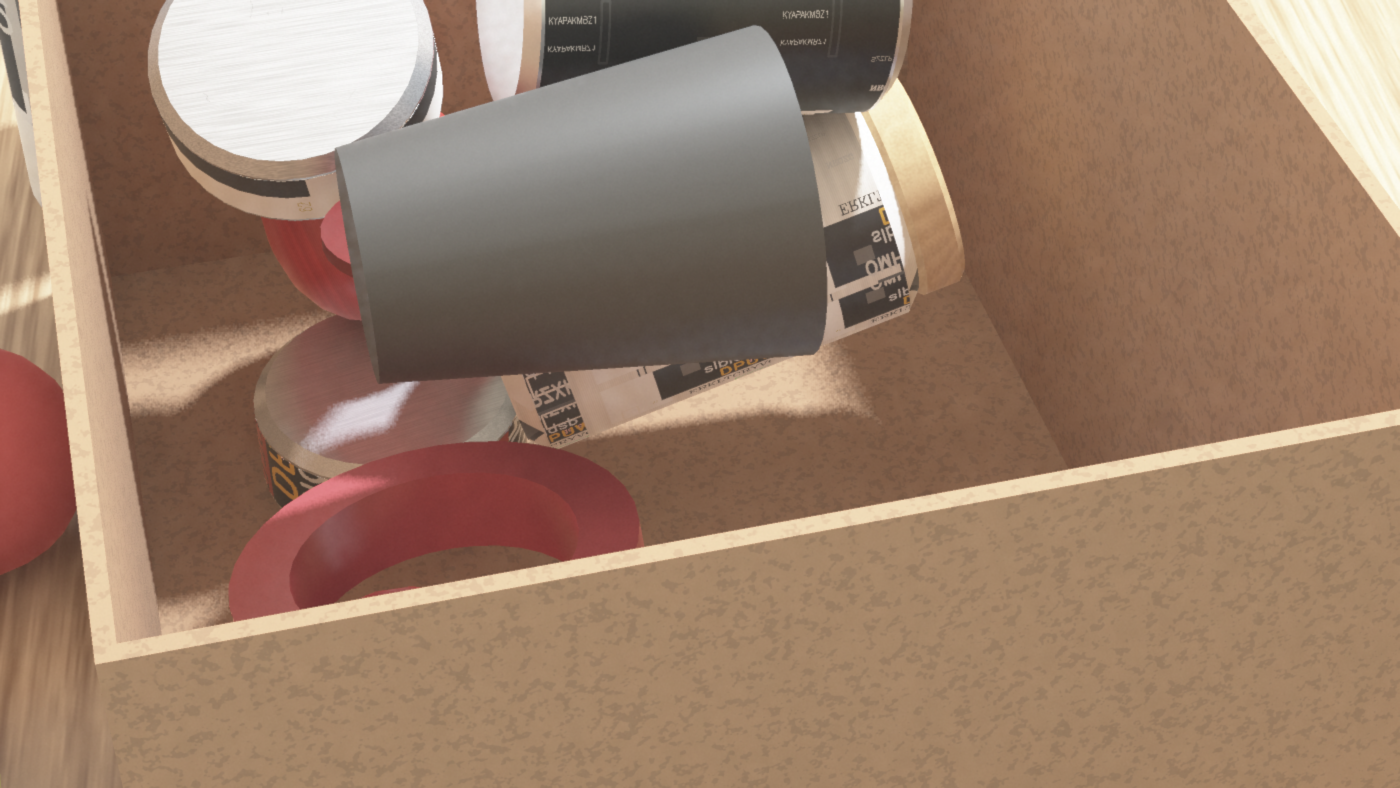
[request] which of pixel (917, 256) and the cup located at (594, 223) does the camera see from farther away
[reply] pixel (917, 256)
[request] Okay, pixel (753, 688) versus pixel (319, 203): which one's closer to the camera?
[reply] pixel (753, 688)
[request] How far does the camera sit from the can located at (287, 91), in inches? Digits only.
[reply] 30.8
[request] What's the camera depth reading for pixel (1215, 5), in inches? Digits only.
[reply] 26.8
